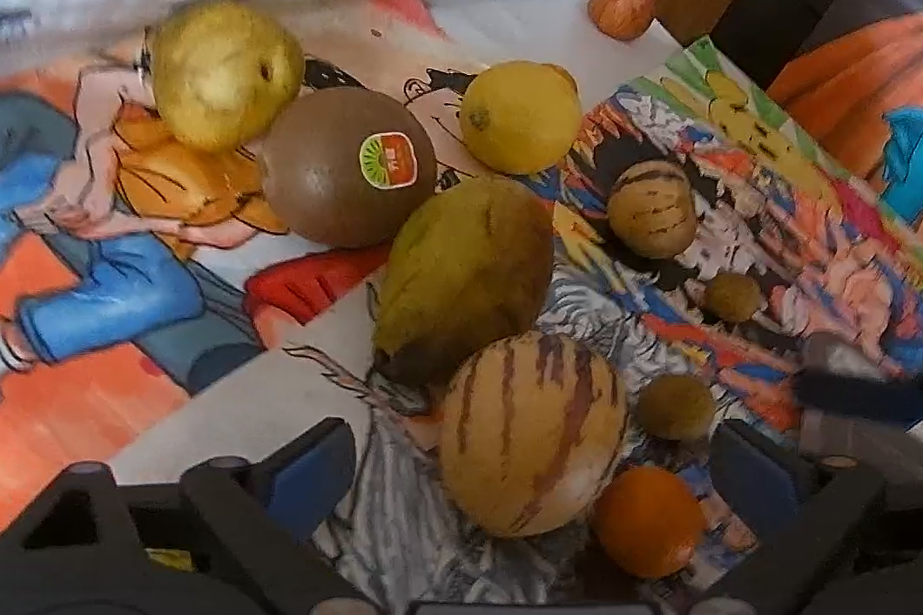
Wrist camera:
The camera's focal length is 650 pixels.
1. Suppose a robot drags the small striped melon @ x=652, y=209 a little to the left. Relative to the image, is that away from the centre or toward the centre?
Toward the centre.
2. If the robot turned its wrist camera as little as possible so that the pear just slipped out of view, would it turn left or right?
Right.
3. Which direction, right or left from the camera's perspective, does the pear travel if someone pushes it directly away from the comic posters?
Right.
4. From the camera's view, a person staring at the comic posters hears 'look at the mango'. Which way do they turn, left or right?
Right.
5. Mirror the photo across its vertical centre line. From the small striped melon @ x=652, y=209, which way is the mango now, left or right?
Right.
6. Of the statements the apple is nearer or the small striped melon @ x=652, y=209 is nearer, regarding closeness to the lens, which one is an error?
The apple is nearer.
